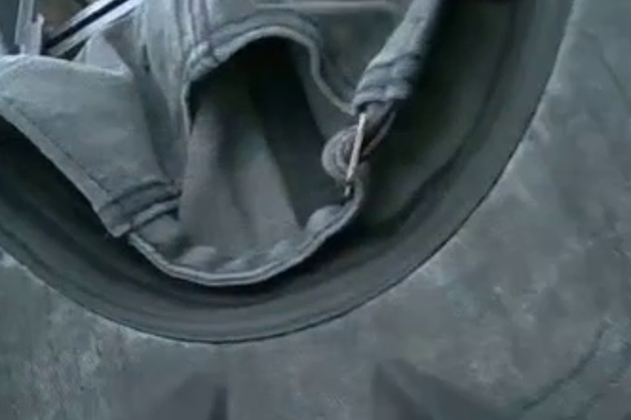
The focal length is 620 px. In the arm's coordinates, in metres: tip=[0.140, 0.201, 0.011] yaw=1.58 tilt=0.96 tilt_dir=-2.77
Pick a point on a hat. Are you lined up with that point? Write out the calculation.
Hat: pixel (424, 303)
Spot straight below the gripper: (305, 385)
Gap right in the picture ≈ 0.023 m
Gap up in the picture ≈ 0.011 m
Picture right, in the arm's axes = (cos(yaw), sin(yaw)) = (cos(1.58), sin(1.58)) = (-0.009, 1.000)
Picture up, in the arm's axes = (-sin(yaw), cos(yaw)) = (-1.000, -0.009)
Move = gap right × picture right + gap up × picture up = 0.023 × (-0.009, 1.000) + 0.011 × (-1.000, -0.009) = (-0.011, 0.023) m
Target = tip + move = (0.140, 0.201) + (-0.011, 0.023) = (0.129, 0.224) m
Distance to move = √((-0.011)² + 0.023²) = 0.025 m
Lined up (within 0.02 m)? 0.025 ≥ 0.02, so no
